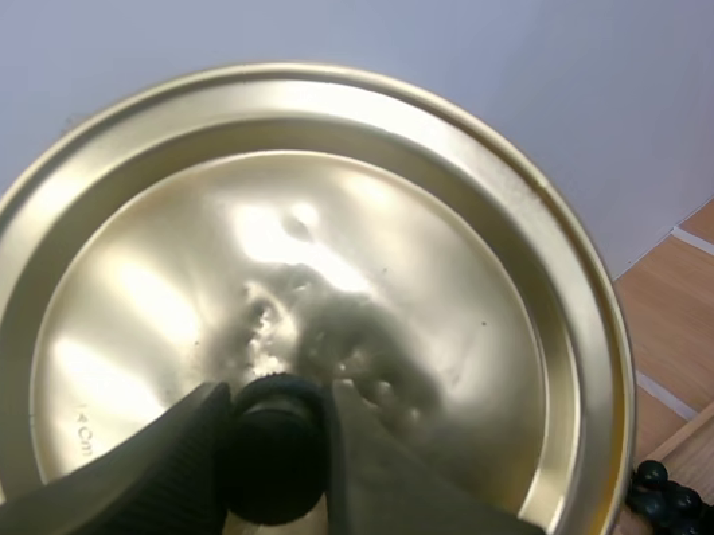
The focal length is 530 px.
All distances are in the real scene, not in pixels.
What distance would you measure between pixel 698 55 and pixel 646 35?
0.085 m

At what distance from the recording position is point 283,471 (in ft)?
0.362

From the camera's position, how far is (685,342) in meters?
0.505

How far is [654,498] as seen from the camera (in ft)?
1.288

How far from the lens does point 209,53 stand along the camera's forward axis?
242 millimetres

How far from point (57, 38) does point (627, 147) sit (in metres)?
0.438

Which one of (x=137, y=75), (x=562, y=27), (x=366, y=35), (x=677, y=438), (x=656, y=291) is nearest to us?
(x=137, y=75)

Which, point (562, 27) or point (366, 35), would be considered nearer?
point (366, 35)

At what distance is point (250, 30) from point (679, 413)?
18.46 inches

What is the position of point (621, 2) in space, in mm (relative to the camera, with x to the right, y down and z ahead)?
(182, -183, 369)

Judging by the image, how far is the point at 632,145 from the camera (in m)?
0.466

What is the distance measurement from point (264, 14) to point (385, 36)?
72mm

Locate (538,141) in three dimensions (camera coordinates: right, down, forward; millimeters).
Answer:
(136, -94, 399)

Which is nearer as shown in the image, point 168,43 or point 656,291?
point 168,43

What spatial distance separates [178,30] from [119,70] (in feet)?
0.103

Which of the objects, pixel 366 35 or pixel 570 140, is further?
pixel 570 140

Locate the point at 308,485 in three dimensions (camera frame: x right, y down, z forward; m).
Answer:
(-0.010, 0.047, 0.111)

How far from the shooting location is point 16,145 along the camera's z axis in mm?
219

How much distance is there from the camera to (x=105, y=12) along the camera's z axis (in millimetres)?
213

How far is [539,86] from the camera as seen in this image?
1.210ft

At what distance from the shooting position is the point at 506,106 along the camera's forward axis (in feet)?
1.186

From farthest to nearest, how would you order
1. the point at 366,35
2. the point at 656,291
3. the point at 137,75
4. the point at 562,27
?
the point at 656,291
the point at 562,27
the point at 366,35
the point at 137,75
